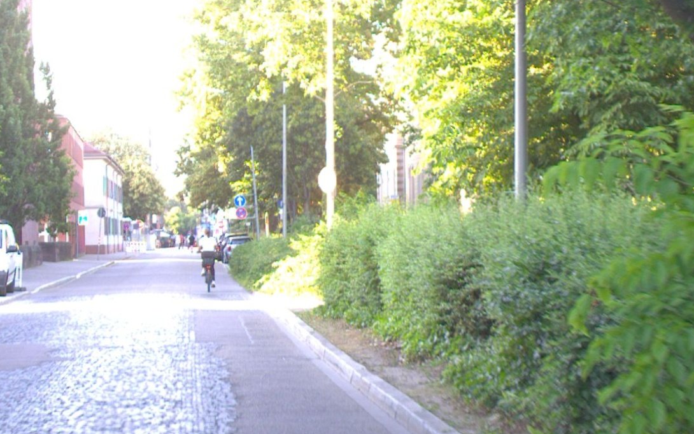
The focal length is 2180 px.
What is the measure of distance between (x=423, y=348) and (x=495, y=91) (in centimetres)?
1541

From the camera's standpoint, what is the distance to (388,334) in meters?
32.6

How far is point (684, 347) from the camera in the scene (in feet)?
30.3

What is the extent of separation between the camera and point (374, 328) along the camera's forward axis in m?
34.3

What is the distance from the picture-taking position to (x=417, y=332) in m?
28.7

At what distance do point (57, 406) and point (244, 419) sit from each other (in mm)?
2262

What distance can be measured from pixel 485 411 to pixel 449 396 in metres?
2.74

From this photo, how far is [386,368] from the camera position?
1032 inches

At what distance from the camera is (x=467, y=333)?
24.0 metres

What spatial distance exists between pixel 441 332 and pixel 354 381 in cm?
115

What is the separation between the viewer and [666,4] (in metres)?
26.4

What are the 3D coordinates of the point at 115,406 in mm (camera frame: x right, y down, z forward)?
(-2267, 1842, 21260)

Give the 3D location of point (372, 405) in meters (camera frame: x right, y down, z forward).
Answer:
(0.25, 1.85, 21.63)

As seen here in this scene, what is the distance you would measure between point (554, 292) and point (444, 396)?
5.03 m

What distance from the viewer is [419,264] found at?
2889cm

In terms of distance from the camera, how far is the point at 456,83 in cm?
4188

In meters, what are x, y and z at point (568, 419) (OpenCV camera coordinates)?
(1.37, 1.24, 13.58)

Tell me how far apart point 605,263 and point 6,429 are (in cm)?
569
